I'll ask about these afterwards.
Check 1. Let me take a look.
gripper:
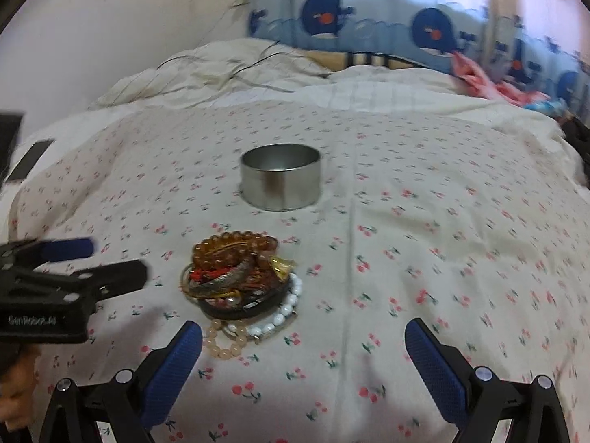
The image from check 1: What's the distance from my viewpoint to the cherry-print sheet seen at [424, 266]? 20.3 cm
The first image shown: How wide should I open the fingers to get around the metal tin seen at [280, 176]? 9.0 cm
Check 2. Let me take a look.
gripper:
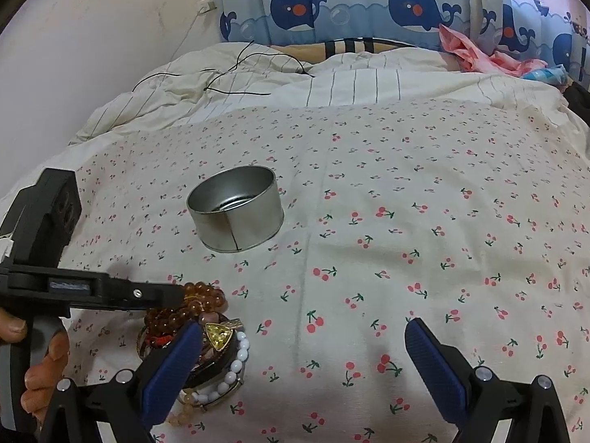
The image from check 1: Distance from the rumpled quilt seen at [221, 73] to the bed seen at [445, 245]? 88.1 cm
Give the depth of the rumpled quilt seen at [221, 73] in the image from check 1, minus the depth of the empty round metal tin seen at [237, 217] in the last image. 45.1 cm
